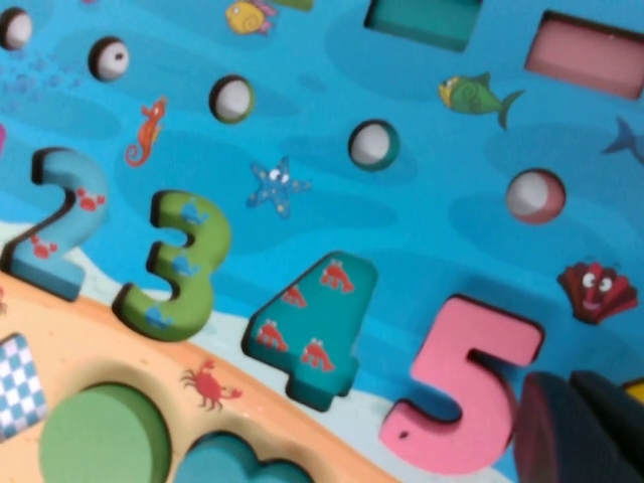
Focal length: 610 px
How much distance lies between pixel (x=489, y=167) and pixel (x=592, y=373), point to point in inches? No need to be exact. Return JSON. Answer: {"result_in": 2}
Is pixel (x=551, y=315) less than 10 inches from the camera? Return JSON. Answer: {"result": true}
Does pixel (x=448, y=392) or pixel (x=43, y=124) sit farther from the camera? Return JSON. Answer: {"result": "pixel (x=43, y=124)"}
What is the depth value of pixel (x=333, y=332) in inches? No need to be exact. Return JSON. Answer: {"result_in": 6}
